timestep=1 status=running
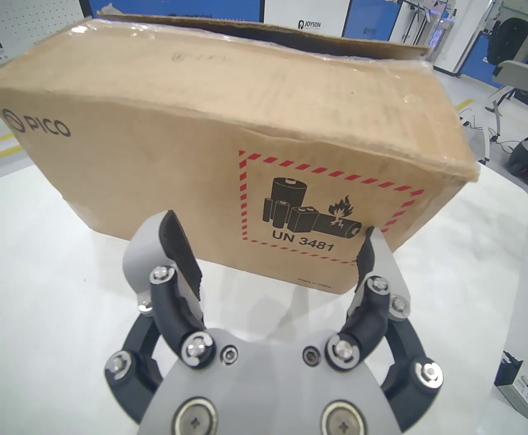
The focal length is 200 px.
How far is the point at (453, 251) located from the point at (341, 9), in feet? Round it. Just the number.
11
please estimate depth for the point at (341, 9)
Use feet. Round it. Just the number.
7
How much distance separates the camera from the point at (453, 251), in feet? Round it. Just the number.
1
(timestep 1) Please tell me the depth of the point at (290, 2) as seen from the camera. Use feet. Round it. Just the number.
6
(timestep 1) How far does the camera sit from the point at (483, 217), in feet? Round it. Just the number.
1
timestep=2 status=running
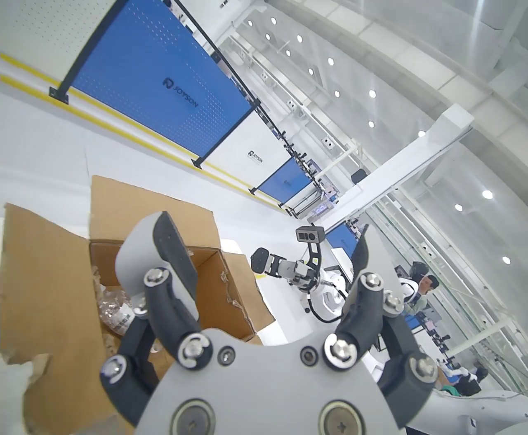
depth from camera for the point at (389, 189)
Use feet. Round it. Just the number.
21
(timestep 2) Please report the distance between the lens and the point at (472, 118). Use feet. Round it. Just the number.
16
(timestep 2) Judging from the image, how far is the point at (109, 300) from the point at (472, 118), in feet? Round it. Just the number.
26
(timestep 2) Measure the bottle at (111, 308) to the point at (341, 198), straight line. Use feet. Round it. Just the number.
23
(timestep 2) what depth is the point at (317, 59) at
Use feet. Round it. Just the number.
27
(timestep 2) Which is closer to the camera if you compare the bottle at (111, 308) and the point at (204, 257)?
bottle at (111, 308)
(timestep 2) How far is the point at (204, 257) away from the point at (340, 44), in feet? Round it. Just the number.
34
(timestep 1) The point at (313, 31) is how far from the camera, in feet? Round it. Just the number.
7
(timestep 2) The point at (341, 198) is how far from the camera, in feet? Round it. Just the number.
22
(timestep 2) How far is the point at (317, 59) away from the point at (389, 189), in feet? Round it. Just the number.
21
